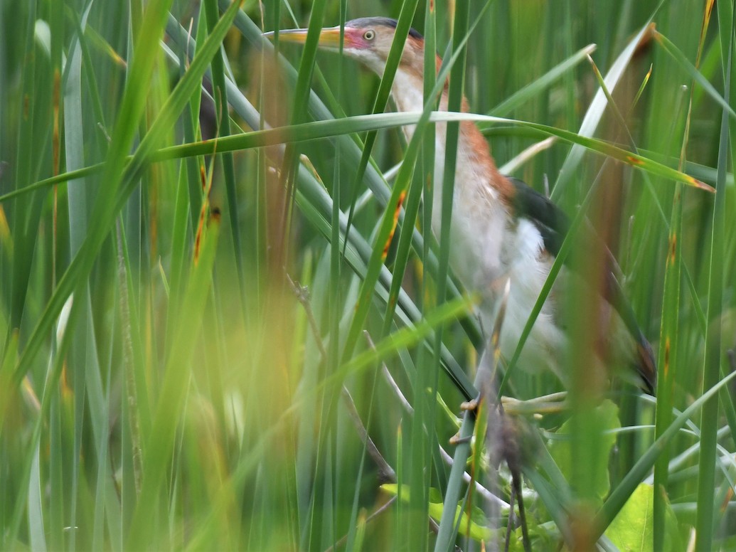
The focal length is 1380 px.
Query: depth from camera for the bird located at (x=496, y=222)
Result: 674 millimetres.
